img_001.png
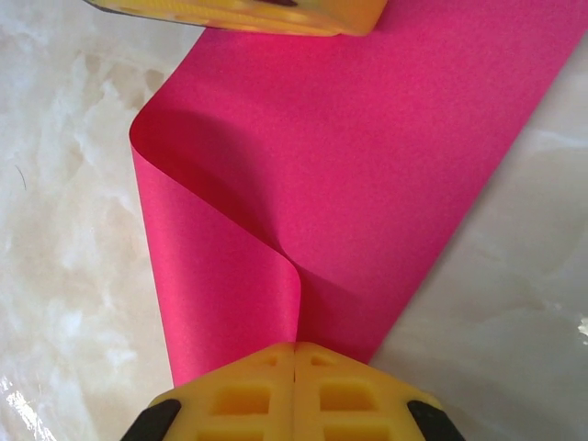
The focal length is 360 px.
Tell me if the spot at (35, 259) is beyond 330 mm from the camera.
No.
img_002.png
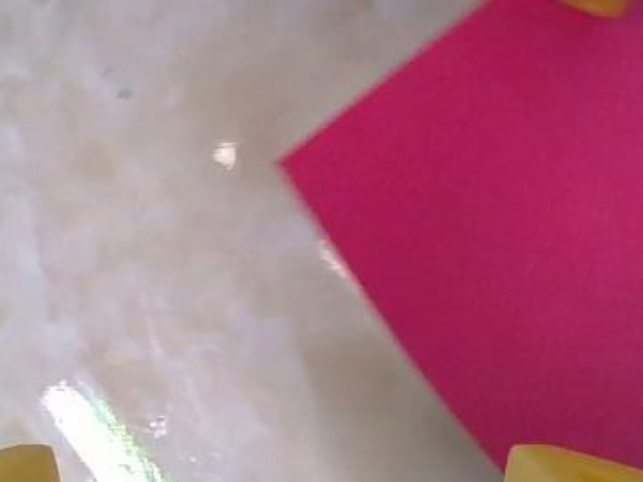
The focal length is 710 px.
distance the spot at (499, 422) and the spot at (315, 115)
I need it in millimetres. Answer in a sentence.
It's about 88 mm.
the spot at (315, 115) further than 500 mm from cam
No.
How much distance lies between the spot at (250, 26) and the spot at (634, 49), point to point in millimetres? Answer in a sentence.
It comes to 99 mm.
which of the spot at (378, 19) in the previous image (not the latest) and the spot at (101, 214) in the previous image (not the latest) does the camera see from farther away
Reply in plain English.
The spot at (101, 214) in the previous image (not the latest), I'd say.
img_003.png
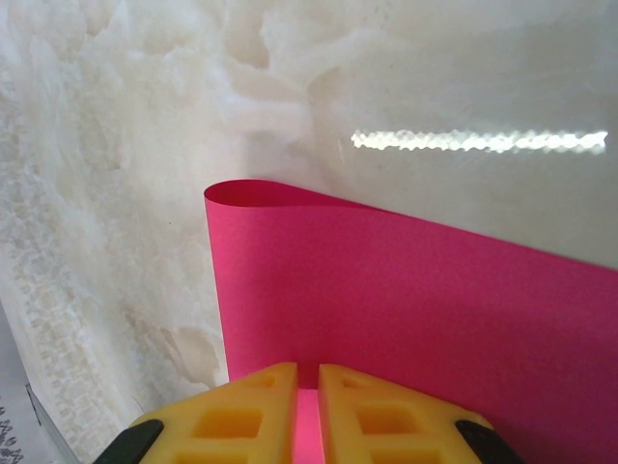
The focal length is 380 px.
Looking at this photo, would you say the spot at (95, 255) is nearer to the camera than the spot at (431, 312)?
No.
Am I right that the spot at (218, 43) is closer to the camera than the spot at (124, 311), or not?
Yes.
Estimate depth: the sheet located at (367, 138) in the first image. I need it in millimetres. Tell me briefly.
Roughly 91 mm from the viewpoint.
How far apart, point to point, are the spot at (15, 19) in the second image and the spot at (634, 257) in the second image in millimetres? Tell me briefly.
Around 192 mm, point to point.
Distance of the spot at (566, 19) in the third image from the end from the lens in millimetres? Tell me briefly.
75 mm or so.
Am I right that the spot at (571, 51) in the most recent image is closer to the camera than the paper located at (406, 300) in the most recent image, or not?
Yes.
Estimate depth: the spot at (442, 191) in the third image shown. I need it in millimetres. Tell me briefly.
Maybe 60 mm.
